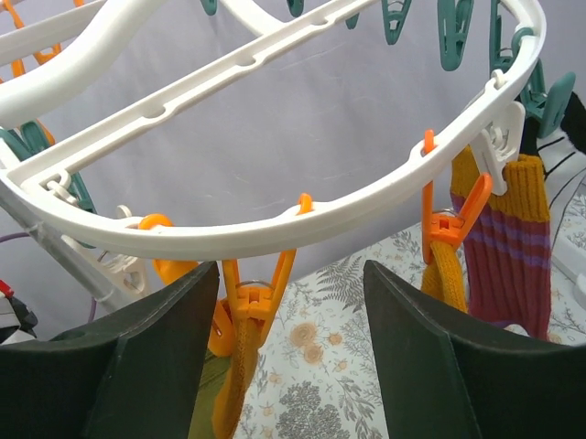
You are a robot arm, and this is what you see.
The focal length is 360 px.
| the spot at pixel [65, 248] depth (from camera) | 0.34 m |
| the spot at pixel [357, 324] depth (from camera) | 0.53 m |
| the spot at pixel [288, 343] depth (from camera) | 0.56 m |
| the spot at pixel [59, 283] depth (from camera) | 0.64 m |
